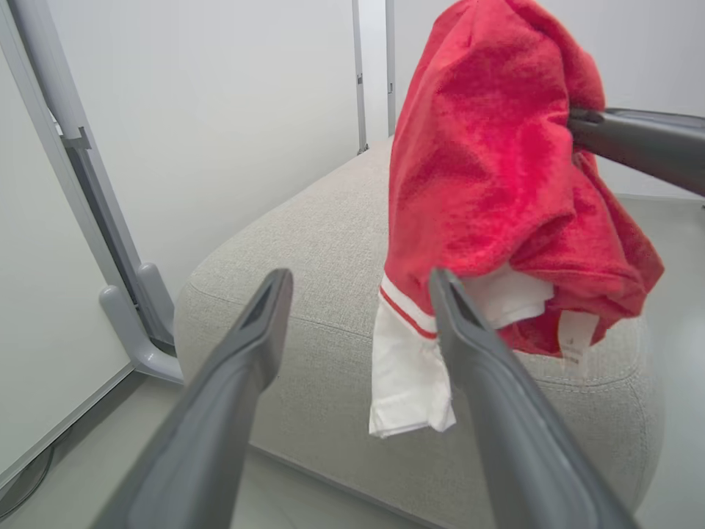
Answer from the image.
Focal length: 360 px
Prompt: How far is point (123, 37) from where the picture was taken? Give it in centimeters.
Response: roughly 58.4 centimeters

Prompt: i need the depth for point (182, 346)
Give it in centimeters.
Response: roughly 47.7 centimeters

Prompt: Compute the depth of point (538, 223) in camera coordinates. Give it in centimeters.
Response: roughly 12.5 centimeters

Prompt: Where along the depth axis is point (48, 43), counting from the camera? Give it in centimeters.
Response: roughly 49.9 centimeters

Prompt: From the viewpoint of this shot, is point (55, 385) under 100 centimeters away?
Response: yes

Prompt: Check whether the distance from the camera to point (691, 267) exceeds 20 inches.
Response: yes

